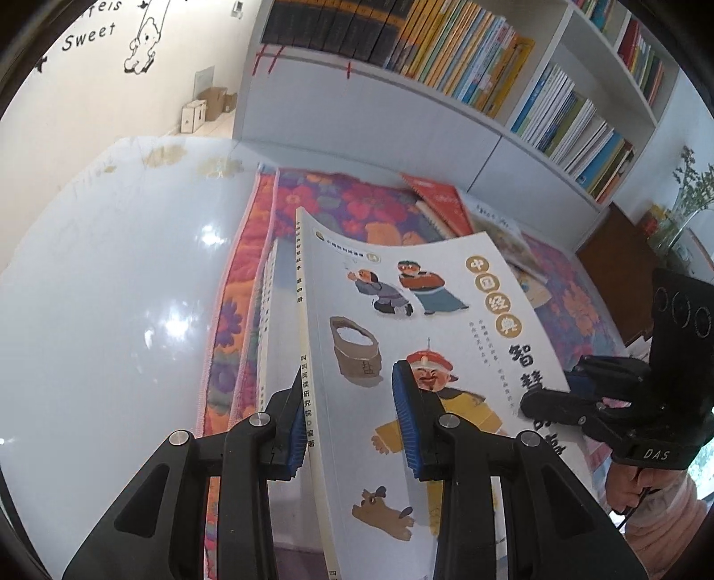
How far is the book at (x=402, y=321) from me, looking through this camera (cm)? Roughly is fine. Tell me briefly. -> Estimated at 16 cm.
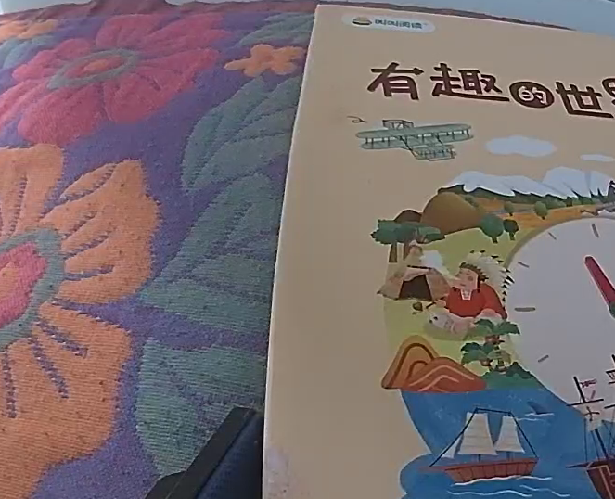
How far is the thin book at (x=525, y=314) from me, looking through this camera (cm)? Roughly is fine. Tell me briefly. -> Estimated at 12 cm.
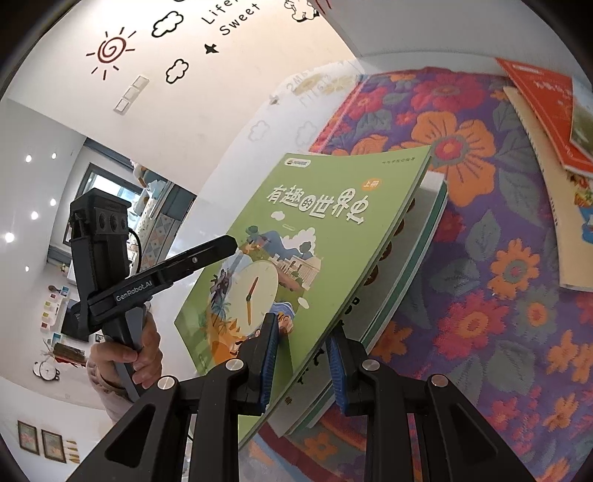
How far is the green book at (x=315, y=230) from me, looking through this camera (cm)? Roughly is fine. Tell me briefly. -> Estimated at 13 cm.
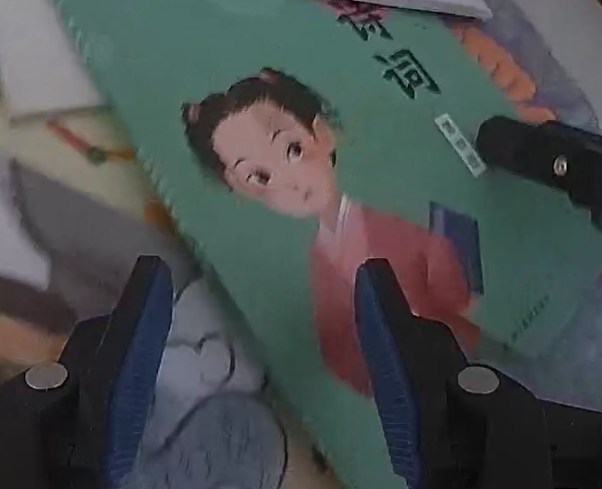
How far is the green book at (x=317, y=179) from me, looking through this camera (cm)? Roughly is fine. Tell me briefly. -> Estimated at 16 cm.
